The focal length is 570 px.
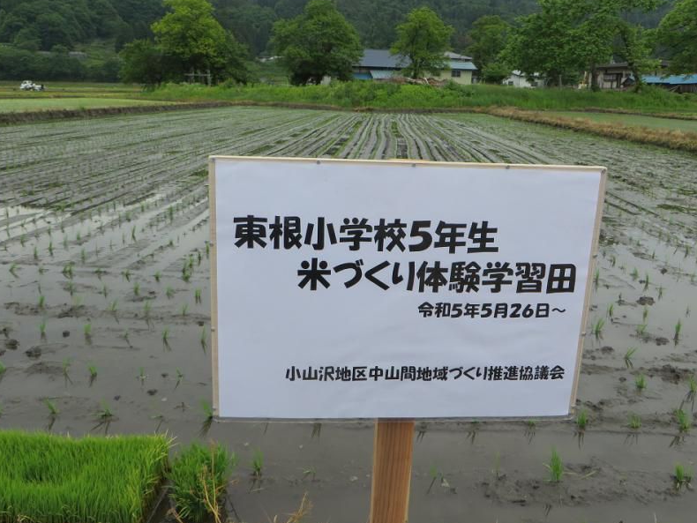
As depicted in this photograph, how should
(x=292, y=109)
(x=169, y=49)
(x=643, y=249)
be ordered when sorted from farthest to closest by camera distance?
(x=169, y=49) > (x=292, y=109) > (x=643, y=249)

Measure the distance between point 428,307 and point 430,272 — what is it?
0.37 ft

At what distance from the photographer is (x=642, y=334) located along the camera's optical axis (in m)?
4.85

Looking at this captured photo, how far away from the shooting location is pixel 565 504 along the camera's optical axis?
2815 mm

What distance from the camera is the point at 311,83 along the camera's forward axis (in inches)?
2369

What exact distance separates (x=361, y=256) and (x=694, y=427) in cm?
295

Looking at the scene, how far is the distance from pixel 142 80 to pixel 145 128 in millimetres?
41286

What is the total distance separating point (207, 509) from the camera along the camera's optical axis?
2624 millimetres

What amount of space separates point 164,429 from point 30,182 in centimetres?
903

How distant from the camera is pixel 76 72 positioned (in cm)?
6795

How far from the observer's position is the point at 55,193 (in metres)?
9.69

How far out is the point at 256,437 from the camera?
3366 mm

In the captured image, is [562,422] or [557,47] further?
[557,47]

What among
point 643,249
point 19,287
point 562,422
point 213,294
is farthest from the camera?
point 643,249

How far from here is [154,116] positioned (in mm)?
28233

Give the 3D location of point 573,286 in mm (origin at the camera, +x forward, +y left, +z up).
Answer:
(1783, -696, -76)

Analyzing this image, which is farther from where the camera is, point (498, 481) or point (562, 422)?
point (562, 422)

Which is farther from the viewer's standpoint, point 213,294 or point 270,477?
point 270,477

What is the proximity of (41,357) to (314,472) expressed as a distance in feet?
7.71

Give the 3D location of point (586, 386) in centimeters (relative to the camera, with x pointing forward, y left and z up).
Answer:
(400, -165, -87)

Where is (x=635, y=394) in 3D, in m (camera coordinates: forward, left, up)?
(3.89, -1.94, -0.90)

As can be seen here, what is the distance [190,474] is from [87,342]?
215 centimetres

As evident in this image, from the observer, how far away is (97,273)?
592 cm
